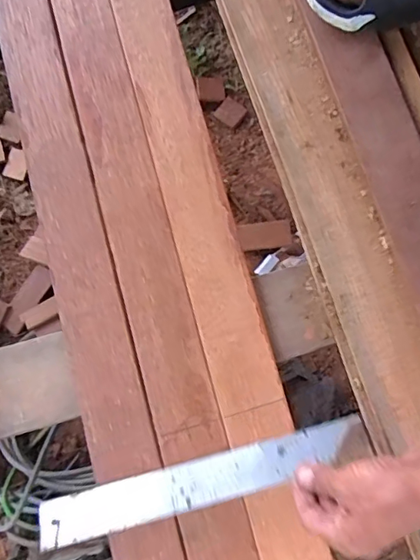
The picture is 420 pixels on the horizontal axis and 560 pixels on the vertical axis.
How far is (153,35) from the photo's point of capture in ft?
1.831

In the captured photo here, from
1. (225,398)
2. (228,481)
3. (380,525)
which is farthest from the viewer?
(225,398)

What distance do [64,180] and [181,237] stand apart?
14.1 centimetres

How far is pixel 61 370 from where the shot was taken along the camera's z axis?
0.542m

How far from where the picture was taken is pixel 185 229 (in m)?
0.532

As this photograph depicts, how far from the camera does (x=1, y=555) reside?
1270mm

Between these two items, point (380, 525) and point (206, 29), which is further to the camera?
point (206, 29)

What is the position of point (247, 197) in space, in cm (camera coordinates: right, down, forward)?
(9.6, -21.2, 129.4)

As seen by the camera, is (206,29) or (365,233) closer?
(365,233)

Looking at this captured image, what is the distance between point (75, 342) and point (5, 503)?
2.928 ft

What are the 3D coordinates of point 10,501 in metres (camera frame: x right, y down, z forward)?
(-0.466, 0.514, 1.253)

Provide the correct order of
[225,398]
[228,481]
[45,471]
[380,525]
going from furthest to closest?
[45,471], [225,398], [228,481], [380,525]

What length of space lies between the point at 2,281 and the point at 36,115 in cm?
89.6

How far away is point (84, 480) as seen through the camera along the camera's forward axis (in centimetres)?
122.9

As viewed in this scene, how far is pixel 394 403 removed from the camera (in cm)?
47.9

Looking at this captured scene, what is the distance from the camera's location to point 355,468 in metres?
0.402

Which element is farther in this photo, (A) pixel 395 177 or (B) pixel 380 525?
(A) pixel 395 177

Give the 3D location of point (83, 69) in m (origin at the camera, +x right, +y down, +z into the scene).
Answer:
(-0.142, -0.236, 0.563)

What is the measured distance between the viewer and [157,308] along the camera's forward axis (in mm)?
524

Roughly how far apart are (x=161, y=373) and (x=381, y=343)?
216 mm

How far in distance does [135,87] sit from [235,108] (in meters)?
0.843

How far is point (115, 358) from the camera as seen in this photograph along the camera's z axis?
525mm

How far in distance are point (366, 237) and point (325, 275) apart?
0.055 m
